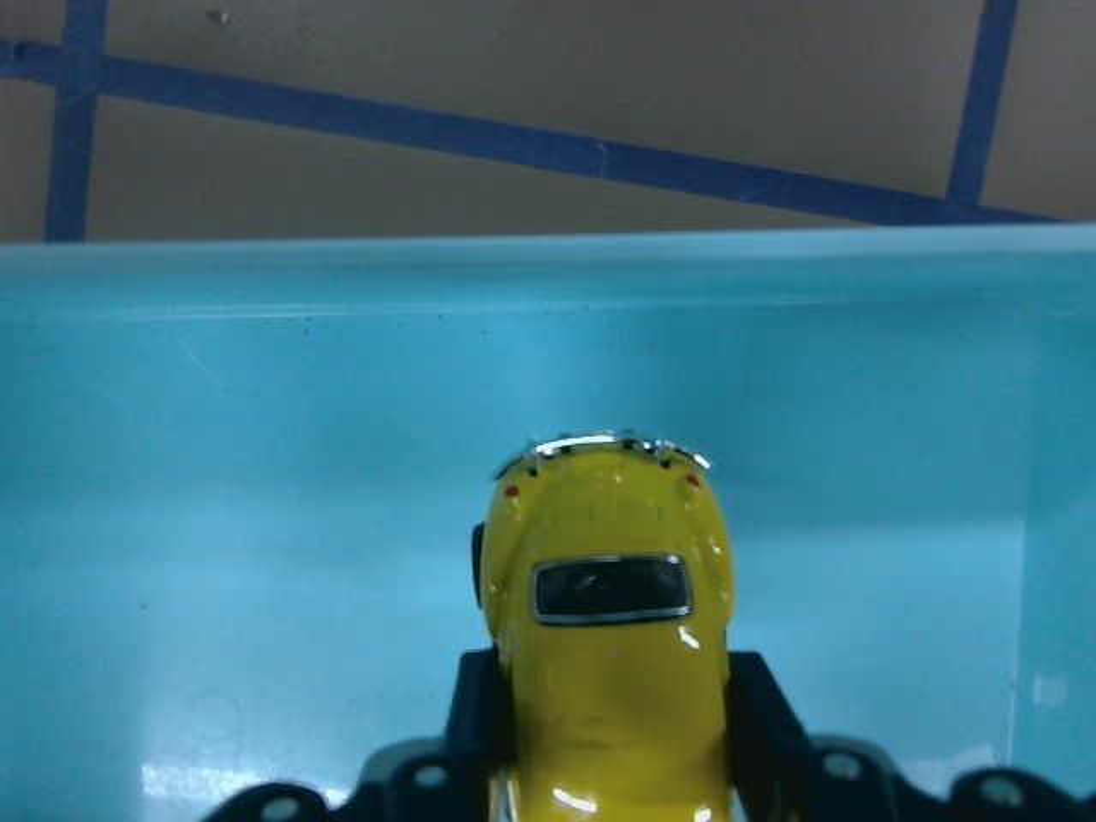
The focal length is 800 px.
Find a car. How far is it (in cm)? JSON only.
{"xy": [603, 572], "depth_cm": 13.7}
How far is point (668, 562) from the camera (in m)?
0.138
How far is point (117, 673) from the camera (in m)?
0.220
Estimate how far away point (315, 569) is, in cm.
22.1
